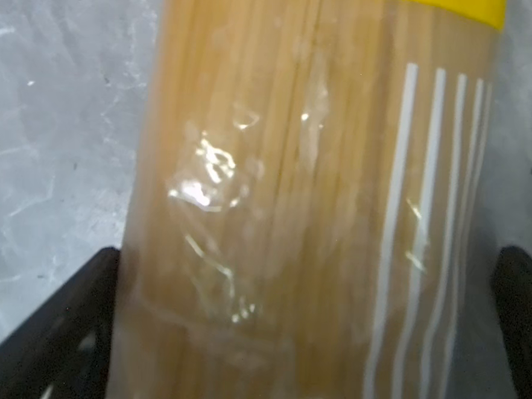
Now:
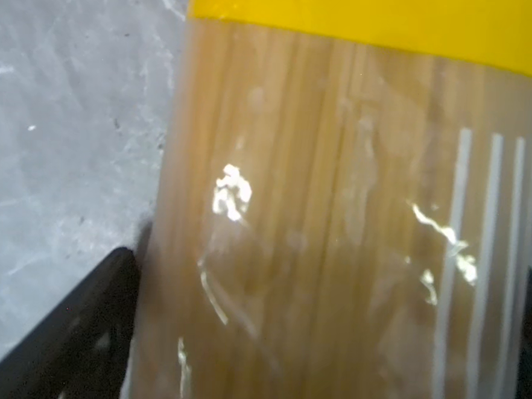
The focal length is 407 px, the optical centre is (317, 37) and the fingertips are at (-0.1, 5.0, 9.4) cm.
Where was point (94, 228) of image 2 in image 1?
[86, 174]
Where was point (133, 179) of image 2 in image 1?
[120, 130]
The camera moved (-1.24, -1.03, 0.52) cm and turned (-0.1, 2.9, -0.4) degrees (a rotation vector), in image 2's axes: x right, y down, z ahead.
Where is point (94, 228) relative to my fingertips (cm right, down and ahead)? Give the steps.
Same point in image 1: (86, 174)
Lens distortion: small
Corrected for the turn = (86, 174) rotated by (0.1, -2.9, 0.4) degrees = (57, 176)
Shift in y = 176 − 228 = -52 px
Pixels from centre = 176 − 37 = 139 px
Depth = (focal length × move down − pixels from centre × move ahead) ÷ shift = (407 × (-1.03) − 139 × 0.52) ÷ (-52) = (-419.21 − 72.28) ÷ (-52) = -491.49 ÷ (-52) = 9.5 cm
Right of the camera ≈ -5.2 cm
Down from the camera ≈ 4.2 cm
From the fingertips = (right, down, depth) − fingertips = (-5.2, 4.2, 9.5) − (-0.1, 5.0, 9.4) = (-5.1, -0.8, 0.1) cm
Is that point where the fingertips would close? no
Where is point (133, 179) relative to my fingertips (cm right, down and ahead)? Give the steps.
Same point in image 1: (120, 130)
Lens distortion: small
Corrected for the turn = (120, 130) rotated by (0.1, -2.9, 0.4) degrees = (93, 130)
Shift in y = 130 − 179 = -49 px
Pixels from centre = 130 − 37 = 93 px
Depth = (focal length × move down − pixels from centre × move ahead) ÷ shift = (407 × (-1.03) − 93 × 0.52) ÷ (-49) = (-419.21 − 48.36) ÷ (-49) = -467.57 ÷ (-49) = 9.5 cm
Right of the camera ≈ -4.3 cm
Down from the camera ≈ 3.1 cm
From the fingertips = (right, down, depth) − fingertips = (-4.3, 3.1, 9.5) − (-0.1, 5.0, 9.4) = (-4.2, -1.9, 0.1) cm
Is that point where the fingertips would close? maybe
